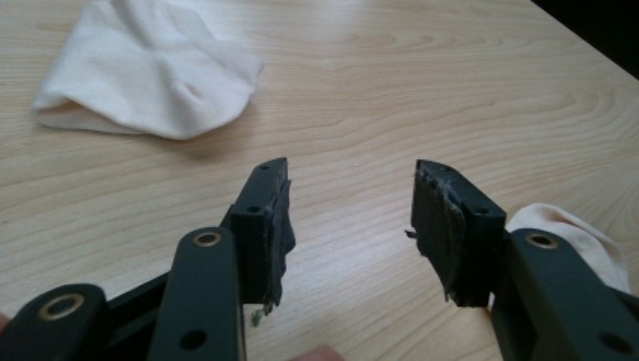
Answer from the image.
the surface at (344, 172)–the surface at (270, 214) distance	10 centimeters
distance the surface at (587, 172) to the surface at (517, 74)	13 centimeters
estimated 3D distance, the surface at (460, 20) to the surface at (383, 200)	31 centimeters
camera-to-surface at (383, 200) distance	17 centimeters
camera range to the surface at (460, 20)	38 centimeters
the surface at (270, 214) z distance from camera	8 centimeters
